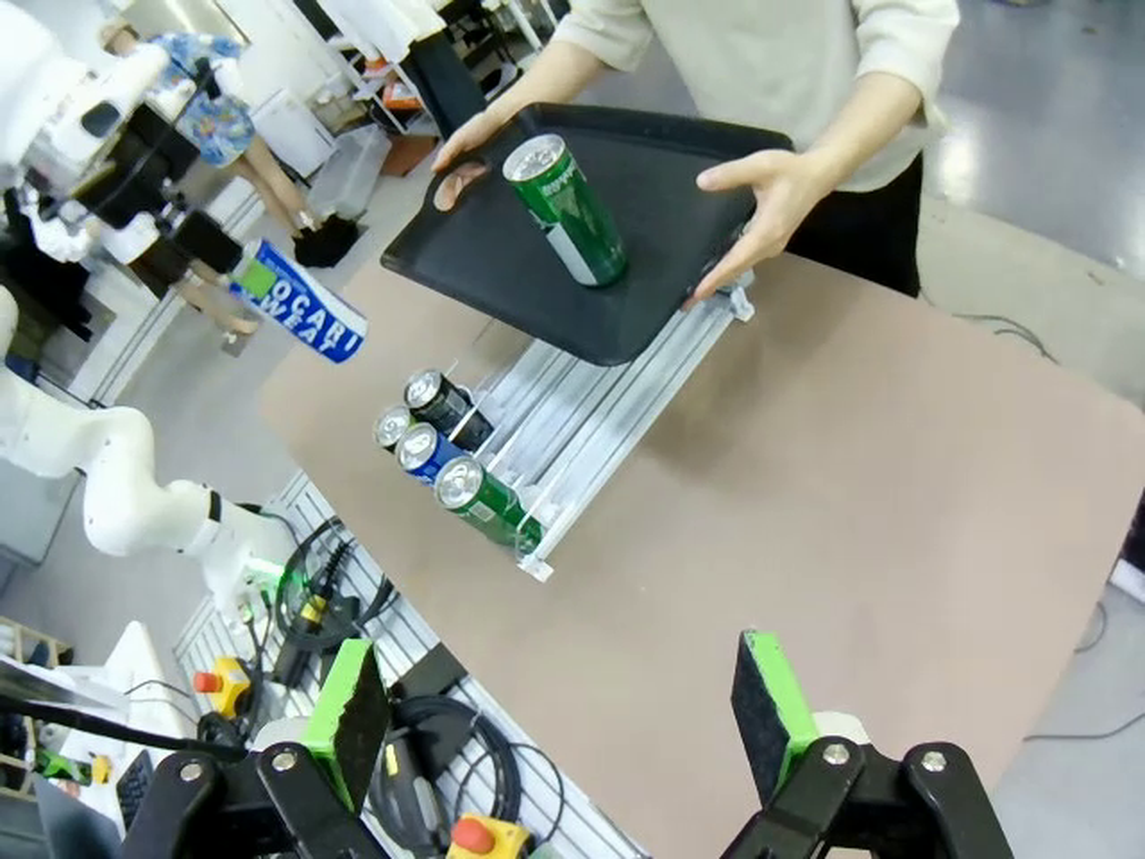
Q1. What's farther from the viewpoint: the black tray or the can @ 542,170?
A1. The black tray

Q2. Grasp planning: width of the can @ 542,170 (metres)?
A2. About 0.052 m

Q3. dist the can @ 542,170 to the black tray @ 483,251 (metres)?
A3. About 0.218 m

